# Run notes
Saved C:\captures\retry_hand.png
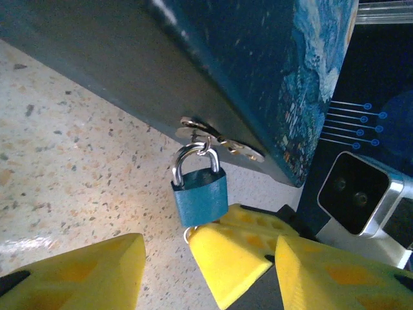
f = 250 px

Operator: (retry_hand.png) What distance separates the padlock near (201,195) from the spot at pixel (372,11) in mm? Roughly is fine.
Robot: 819 mm.
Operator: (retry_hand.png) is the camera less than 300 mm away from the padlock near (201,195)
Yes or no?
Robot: Yes.
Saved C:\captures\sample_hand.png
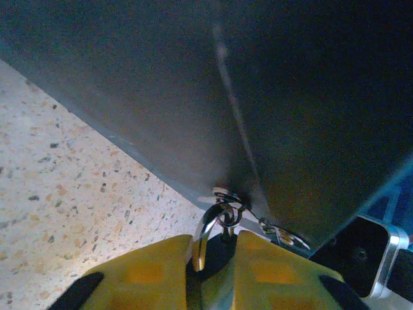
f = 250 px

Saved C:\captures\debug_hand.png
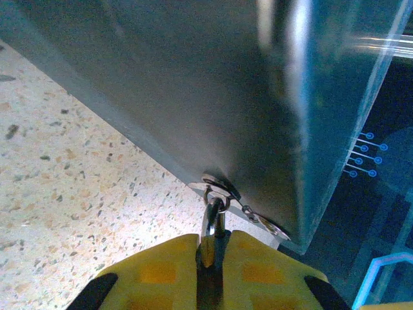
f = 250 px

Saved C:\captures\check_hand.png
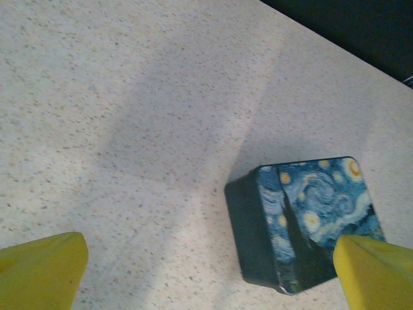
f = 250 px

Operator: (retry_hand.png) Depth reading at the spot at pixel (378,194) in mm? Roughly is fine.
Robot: 136 mm.
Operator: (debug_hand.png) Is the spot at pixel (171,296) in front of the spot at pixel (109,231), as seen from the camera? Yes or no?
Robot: Yes.
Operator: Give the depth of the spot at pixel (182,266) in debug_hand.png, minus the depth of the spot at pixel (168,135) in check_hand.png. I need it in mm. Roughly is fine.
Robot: -255 mm.
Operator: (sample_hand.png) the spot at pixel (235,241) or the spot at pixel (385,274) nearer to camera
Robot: The spot at pixel (235,241).
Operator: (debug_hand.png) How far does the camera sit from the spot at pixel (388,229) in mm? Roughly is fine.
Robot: 596 mm.
